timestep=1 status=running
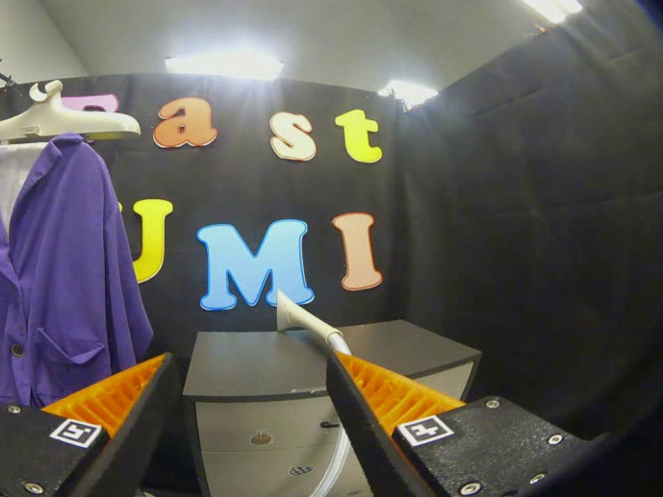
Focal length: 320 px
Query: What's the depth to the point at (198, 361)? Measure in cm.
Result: Roughly 48.4cm.
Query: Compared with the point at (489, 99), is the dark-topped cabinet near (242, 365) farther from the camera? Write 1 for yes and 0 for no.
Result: 0
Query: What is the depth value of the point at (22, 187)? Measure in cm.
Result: I'd say 28.9cm.
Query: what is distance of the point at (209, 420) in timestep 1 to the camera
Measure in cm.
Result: That's 37.4cm.
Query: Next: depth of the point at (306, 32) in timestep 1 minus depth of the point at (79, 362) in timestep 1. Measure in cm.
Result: Around 197.2cm, I think.
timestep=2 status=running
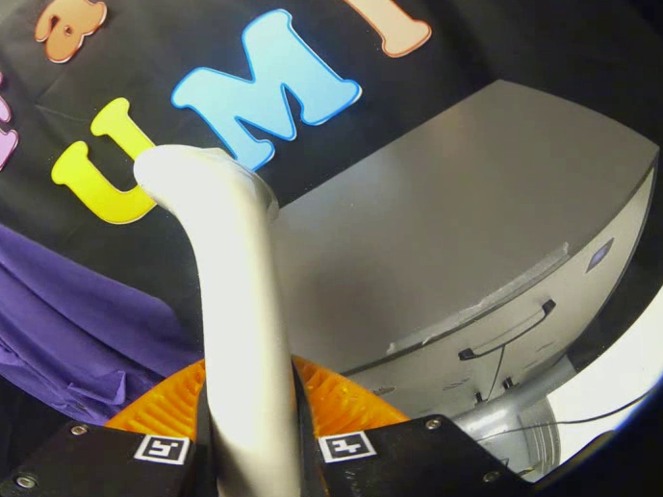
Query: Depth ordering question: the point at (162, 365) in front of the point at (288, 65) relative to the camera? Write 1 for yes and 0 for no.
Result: 1
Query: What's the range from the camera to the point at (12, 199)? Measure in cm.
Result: That's 57.0cm.
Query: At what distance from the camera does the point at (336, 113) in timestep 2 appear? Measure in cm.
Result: Roughly 64.9cm.
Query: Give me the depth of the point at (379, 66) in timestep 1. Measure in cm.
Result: About 285.4cm from the camera.
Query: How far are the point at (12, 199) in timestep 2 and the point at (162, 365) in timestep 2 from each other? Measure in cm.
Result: I'd say 85.2cm.
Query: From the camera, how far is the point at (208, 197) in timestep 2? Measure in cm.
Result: Approximately 12.8cm.
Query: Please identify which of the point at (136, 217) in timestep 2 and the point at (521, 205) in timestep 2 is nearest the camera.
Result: It looks like the point at (521, 205) in timestep 2 is nearer.
